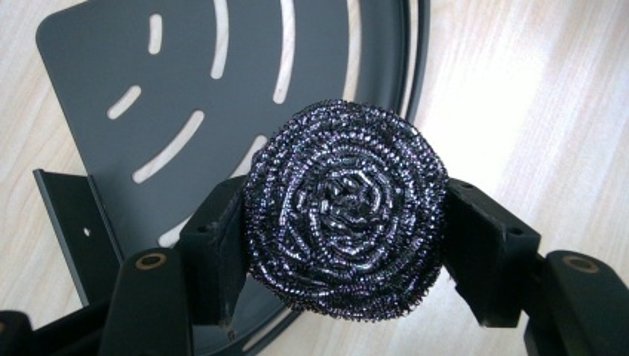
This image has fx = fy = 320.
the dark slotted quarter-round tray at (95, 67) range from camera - 7.5 inches
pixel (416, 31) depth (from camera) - 7.7 inches
